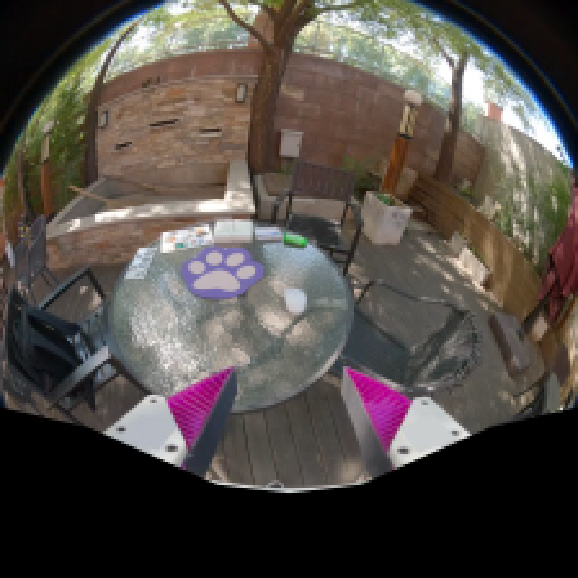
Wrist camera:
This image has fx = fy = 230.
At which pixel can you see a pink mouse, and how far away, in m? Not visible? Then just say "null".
null
Do you have the brick wall in sight? Return a boolean.
true
